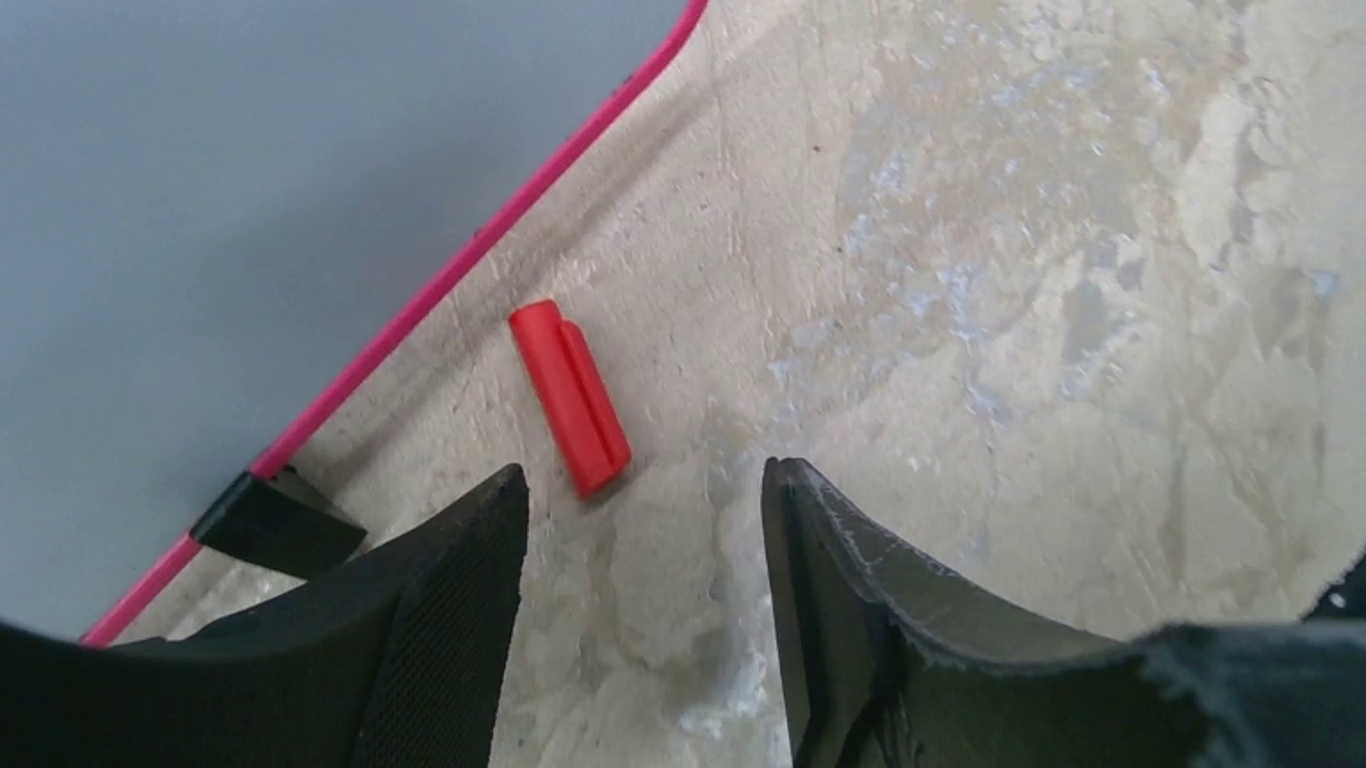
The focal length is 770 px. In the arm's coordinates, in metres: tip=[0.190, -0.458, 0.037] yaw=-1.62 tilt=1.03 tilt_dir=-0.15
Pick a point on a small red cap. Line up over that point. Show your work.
Small red cap: at (547, 339)
Where the gripper would land: (646, 474)
Gap right in the image ≈ -0.022 m
Gap up in the image ≈ 0.027 m
Image right, in the arm's axes = (cos(yaw), sin(yaw)) = (cos(-1.62), sin(-1.62)) = (-0.049, -0.999)
Image up, in the arm's axes = (-sin(yaw), cos(yaw)) = (0.999, -0.049)
Move = gap right × image right + gap up × image up = -0.022 × (-0.049, -0.999) + 0.027 × (0.999, -0.049) = (0.028, 0.021) m
Goal = tip + move = (0.190, -0.458) + (0.028, 0.021) = (0.218, -0.437) m
Distance to move = √(0.028² + 0.021²) = 0.035 m
Lined up to begin with (within 0.02 m)? 0.035 ≥ 0.02, so no
